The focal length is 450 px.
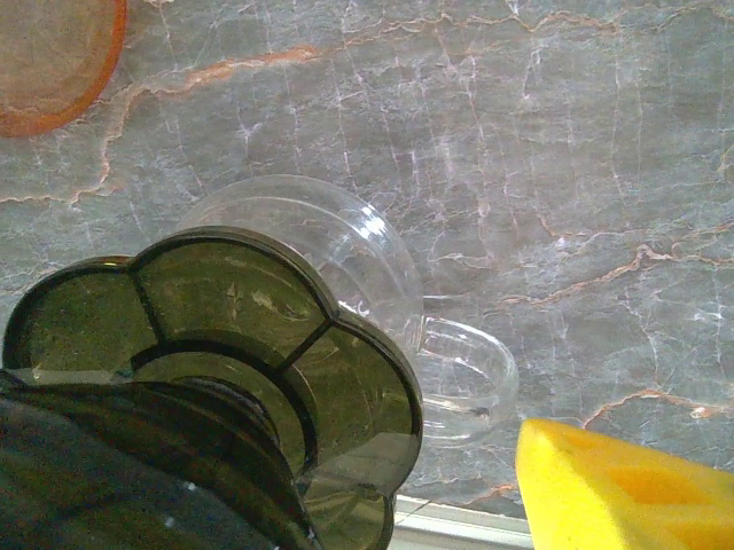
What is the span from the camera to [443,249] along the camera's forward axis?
0.19 meters

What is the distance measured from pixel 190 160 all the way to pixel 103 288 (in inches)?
4.06

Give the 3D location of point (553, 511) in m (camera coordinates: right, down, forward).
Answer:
(0.031, 0.041, 0.077)

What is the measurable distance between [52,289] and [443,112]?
5.56 inches

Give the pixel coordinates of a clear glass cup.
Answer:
(344,252)

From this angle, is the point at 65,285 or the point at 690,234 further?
the point at 690,234

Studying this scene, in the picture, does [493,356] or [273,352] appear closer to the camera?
[273,352]

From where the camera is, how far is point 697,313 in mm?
191

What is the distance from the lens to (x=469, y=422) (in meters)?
0.21

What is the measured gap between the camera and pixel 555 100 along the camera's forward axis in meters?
0.17

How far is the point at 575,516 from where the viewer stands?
0.225 feet

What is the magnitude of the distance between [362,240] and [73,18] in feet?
0.46

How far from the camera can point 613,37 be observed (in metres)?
0.17

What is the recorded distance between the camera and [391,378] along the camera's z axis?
92 millimetres

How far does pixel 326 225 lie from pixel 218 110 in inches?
2.45

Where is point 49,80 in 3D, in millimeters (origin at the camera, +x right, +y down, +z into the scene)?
(-128, -76, 177)

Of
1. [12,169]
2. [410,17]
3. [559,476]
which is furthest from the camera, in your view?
[12,169]

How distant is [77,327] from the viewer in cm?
9.8
